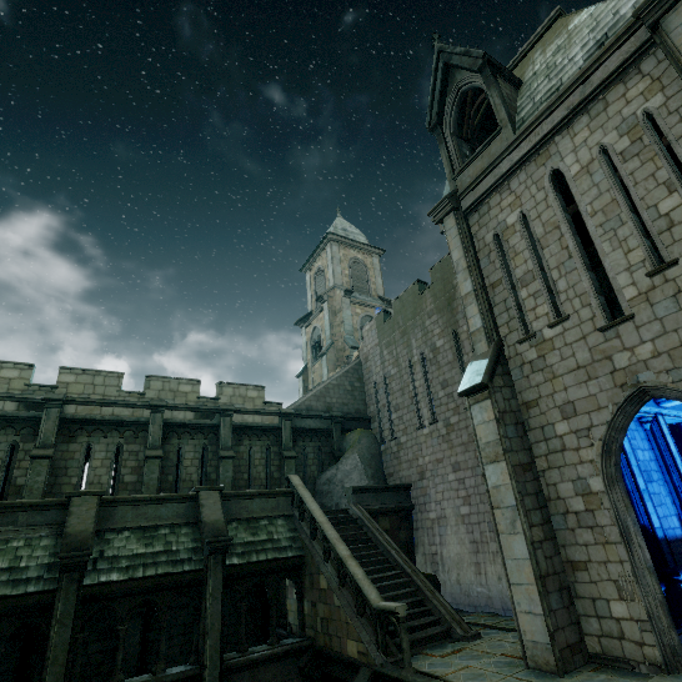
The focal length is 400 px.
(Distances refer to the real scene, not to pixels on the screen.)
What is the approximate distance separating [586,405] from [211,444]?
48.6 feet

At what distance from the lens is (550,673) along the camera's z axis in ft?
24.4

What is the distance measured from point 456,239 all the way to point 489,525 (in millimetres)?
9991

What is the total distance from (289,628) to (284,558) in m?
2.76

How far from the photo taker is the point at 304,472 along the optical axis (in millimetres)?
19607

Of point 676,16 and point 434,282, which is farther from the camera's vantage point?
point 434,282

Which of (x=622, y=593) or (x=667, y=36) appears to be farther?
(x=667, y=36)

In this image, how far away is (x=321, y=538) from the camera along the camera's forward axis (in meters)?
12.8

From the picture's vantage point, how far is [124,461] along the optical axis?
52.6 feet

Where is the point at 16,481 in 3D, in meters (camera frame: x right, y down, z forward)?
(-11.10, 4.87, 14.29)

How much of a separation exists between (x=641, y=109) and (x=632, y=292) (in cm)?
418

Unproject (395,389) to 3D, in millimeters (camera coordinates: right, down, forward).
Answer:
(2904, 2538, 20693)

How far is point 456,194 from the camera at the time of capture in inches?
520

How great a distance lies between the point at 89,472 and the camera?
604 inches

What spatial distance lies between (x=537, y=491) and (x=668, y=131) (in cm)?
831

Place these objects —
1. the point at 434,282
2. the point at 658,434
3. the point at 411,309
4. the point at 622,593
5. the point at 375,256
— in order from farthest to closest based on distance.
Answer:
the point at 375,256 > the point at 411,309 > the point at 434,282 > the point at 658,434 > the point at 622,593

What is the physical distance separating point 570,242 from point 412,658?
36.0 ft

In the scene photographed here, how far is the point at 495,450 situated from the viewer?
9422 mm

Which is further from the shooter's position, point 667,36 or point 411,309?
point 411,309

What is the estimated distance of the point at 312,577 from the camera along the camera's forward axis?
1268cm

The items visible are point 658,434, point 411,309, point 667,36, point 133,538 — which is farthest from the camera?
point 411,309

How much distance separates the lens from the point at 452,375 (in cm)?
1719

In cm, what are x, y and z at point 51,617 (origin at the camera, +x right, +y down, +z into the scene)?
(-686, 662, 974)
